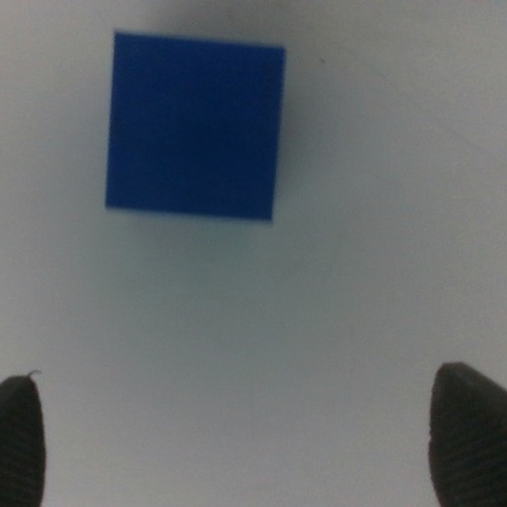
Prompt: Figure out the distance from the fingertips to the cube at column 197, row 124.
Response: About 90 millimeters from the cube at column 197, row 124.

